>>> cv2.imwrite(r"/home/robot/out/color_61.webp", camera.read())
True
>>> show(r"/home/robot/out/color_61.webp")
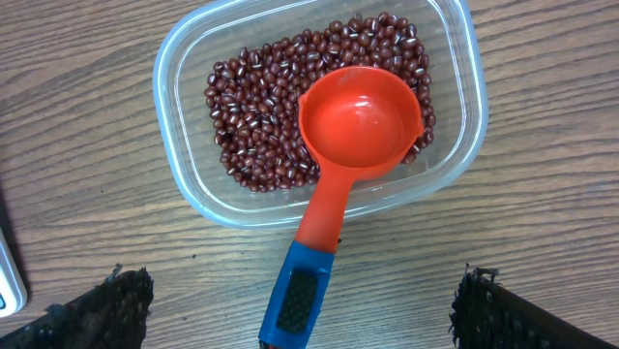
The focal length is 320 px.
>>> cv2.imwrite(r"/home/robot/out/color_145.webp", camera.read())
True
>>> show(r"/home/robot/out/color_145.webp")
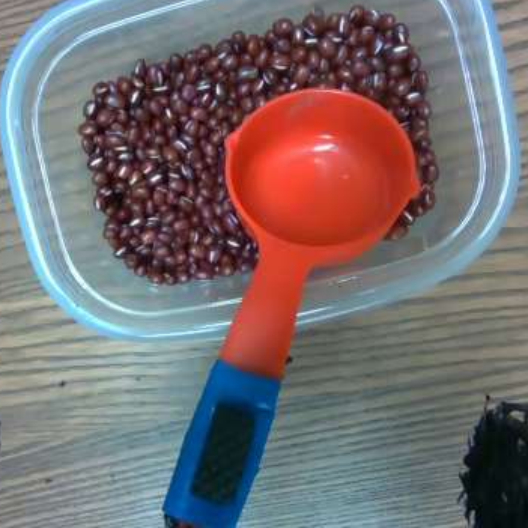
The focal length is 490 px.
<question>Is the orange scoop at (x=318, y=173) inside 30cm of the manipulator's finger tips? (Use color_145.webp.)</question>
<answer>yes</answer>
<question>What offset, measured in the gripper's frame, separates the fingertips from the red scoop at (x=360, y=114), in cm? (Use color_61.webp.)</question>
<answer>3 to the right / 3 up / 11 forward</answer>
